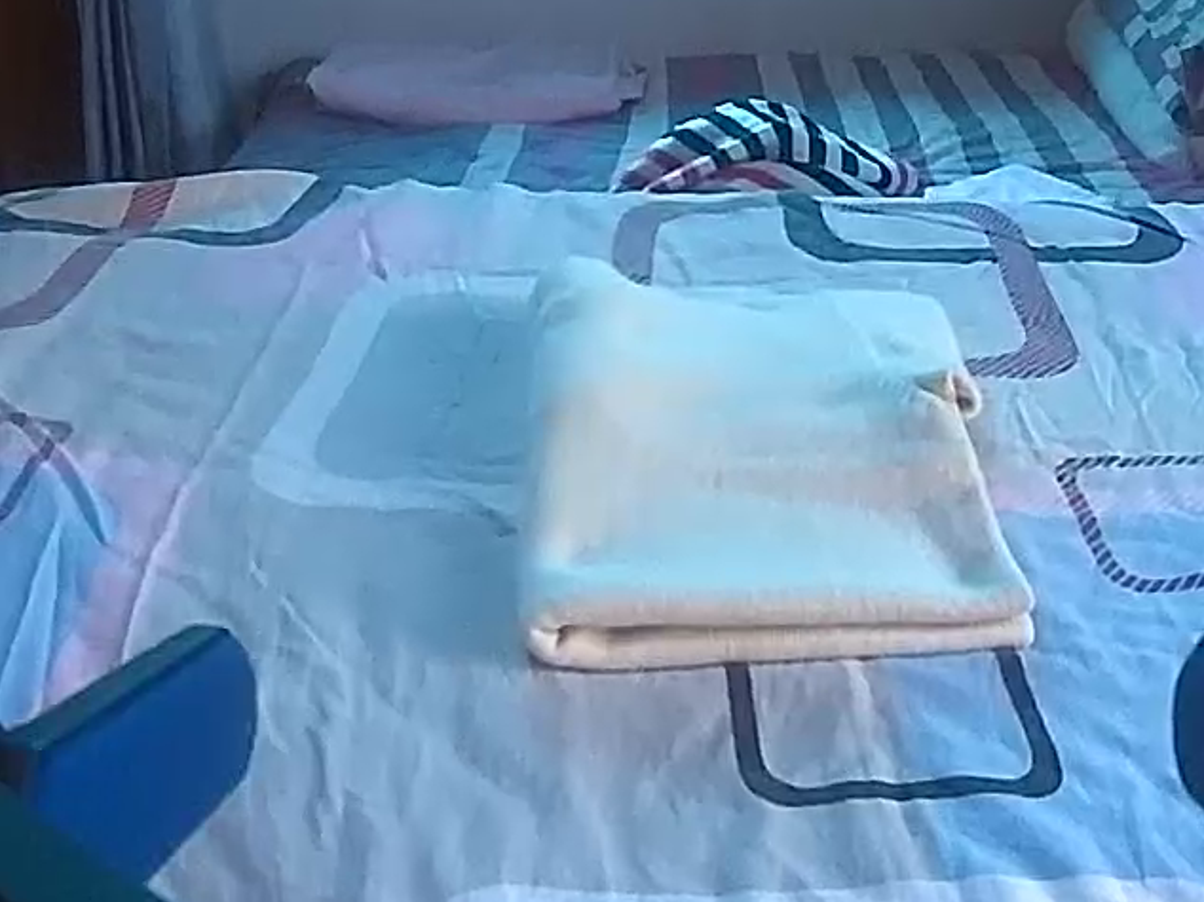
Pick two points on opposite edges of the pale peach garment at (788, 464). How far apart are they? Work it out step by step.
Actual size ≈ 18.0 cm
Opposite edges: (532, 464), (980, 464)
Size in the image = 980 - 532 = 448 px
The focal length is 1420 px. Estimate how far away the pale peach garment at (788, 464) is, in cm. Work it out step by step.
Distance from the camera = focal length × actual size / size in the image = 1420 × 18.0 / 448 = 57.1 cm
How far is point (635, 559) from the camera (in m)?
0.512
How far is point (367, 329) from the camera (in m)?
0.740
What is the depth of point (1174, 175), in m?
1.793
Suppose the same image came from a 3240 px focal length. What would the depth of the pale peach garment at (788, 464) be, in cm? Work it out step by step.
Distance from the camera = focal length × actual size / size in the image = 3240 × 18.0 / 448 = 130.2 cm
